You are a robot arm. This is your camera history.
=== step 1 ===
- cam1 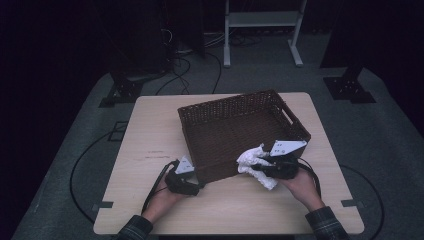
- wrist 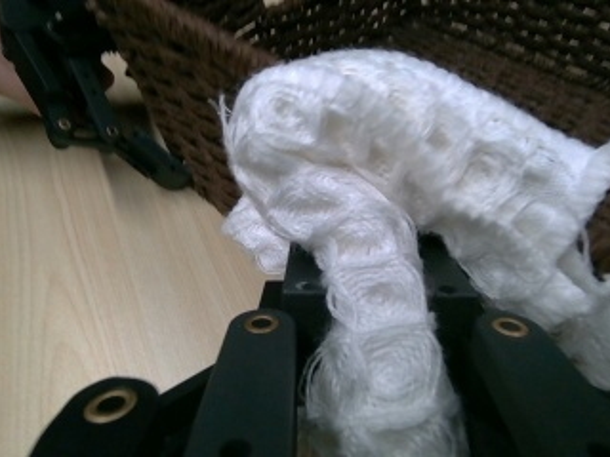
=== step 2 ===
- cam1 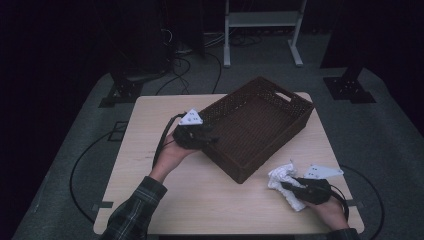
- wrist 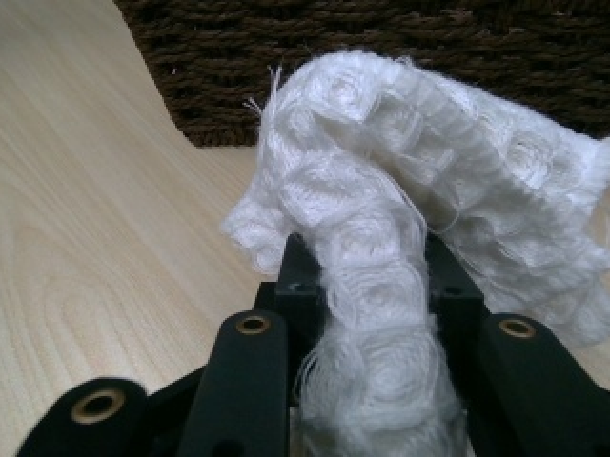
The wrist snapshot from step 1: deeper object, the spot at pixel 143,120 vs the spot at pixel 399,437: the spot at pixel 143,120
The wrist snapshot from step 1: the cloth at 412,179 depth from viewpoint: 84 mm
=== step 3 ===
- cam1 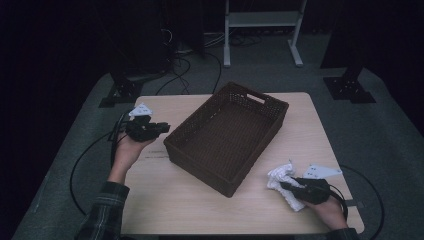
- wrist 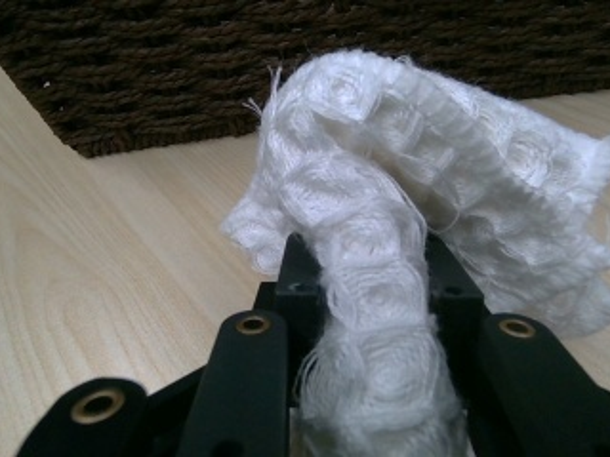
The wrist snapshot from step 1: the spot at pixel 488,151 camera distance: 81 mm
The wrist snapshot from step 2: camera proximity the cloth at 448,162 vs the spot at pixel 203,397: the spot at pixel 203,397
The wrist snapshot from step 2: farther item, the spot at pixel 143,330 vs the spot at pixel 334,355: the spot at pixel 143,330
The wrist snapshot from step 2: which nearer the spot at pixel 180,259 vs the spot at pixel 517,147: the spot at pixel 517,147
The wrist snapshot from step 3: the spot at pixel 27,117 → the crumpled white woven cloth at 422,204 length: 246 mm
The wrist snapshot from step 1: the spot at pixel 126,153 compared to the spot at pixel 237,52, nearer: the spot at pixel 237,52
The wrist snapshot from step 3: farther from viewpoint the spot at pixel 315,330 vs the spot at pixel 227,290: the spot at pixel 227,290
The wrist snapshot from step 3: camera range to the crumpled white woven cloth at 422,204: 90 mm
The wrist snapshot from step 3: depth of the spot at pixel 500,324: 68 mm
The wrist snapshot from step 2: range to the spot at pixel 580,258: 88 mm
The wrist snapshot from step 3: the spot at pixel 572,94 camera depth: 207 mm
